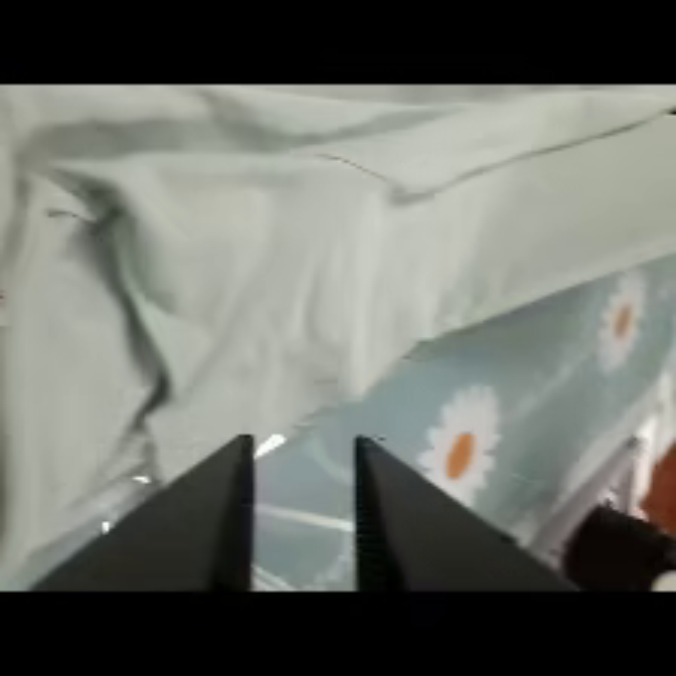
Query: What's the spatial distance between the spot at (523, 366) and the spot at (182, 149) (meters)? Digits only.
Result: 0.398
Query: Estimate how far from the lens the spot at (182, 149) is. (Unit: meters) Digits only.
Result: 0.304
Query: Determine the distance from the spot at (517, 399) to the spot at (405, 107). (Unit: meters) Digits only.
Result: 0.304
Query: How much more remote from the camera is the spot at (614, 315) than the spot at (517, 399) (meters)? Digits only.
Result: 0.125
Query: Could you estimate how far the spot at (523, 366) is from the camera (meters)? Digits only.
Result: 0.612
